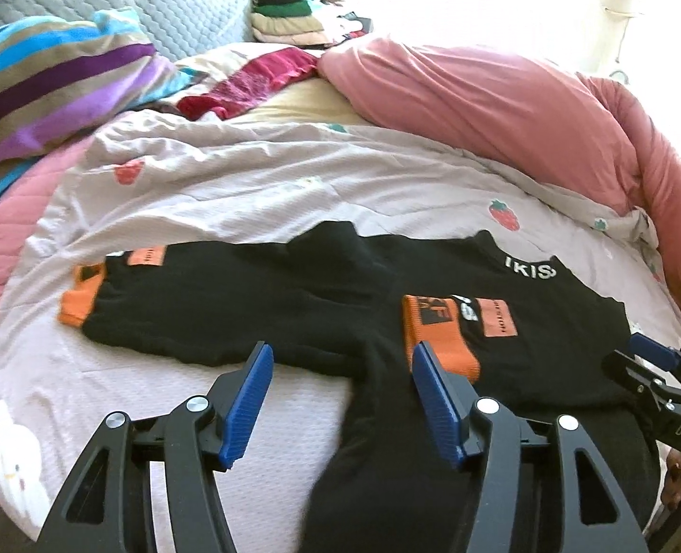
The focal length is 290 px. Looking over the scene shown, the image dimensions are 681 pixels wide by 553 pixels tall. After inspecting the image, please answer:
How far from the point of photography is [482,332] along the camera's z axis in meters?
0.252

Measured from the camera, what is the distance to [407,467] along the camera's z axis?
15.5 cm

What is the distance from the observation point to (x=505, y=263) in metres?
0.323

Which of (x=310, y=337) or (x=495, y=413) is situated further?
(x=310, y=337)

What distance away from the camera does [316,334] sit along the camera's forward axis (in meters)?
0.212

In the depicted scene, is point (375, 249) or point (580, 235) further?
point (580, 235)

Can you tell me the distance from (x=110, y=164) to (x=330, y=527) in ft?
1.522

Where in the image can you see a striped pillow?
(50, 87)

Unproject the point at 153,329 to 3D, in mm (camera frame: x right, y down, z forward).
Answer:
(-158, 44, 209)

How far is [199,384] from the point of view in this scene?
19.3cm

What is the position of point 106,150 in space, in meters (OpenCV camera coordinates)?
(-0.321, -0.174, 0.280)

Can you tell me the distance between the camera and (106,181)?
28.6 cm

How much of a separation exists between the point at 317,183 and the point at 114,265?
10.59 inches

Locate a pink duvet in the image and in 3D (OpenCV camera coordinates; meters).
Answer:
(507,112), at (0.300, -0.296, 0.404)

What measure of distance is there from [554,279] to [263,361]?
1.249ft

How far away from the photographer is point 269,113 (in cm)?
55.1

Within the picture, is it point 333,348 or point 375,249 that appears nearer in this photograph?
point 333,348

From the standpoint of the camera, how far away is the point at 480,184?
453 mm

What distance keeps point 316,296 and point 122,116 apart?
49.4cm

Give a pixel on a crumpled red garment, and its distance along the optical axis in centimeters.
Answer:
(250, 85), 59.9 centimeters
